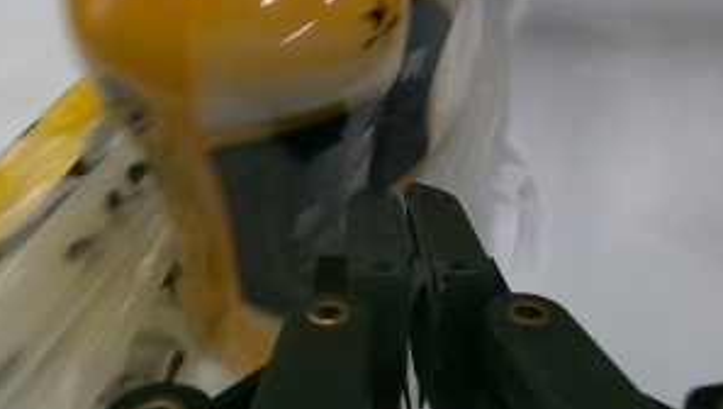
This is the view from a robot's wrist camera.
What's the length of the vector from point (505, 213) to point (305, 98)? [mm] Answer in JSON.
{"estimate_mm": 161}
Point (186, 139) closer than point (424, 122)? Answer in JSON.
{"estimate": true}
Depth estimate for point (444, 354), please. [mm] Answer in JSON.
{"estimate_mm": 76}
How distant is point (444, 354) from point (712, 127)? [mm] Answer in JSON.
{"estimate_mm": 268}
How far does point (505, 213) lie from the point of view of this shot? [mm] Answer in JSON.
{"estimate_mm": 229}
